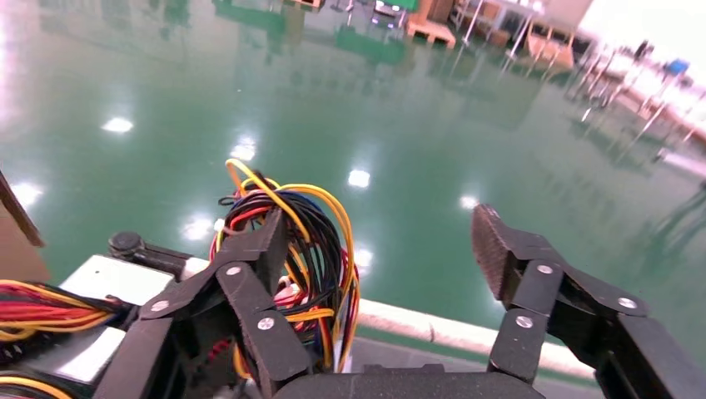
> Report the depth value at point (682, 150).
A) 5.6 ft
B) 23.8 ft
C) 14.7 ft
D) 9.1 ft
C
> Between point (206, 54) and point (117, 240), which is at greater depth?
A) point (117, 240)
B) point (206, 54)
B
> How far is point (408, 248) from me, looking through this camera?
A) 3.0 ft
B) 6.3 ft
B
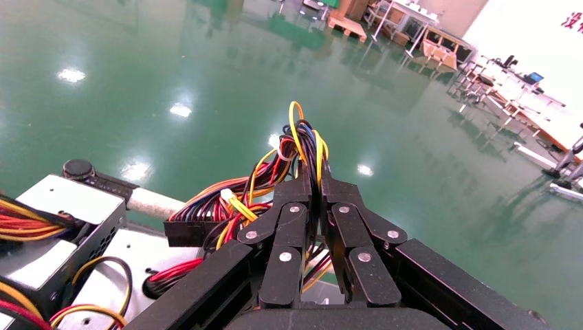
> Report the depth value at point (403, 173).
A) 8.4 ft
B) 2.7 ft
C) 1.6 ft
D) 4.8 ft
A
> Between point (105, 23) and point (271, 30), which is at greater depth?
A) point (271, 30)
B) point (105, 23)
A
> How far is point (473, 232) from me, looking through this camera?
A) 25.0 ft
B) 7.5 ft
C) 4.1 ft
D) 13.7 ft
B
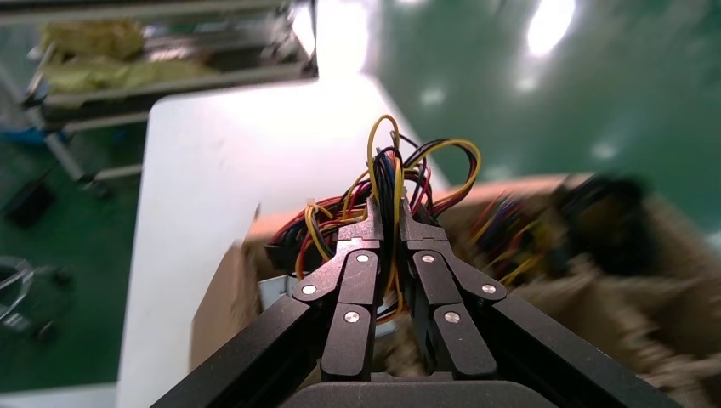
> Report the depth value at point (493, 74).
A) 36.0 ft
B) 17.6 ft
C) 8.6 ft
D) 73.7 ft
C
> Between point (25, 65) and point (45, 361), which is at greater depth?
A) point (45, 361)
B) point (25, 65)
B
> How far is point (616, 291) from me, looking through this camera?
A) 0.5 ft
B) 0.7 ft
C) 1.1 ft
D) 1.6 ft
C
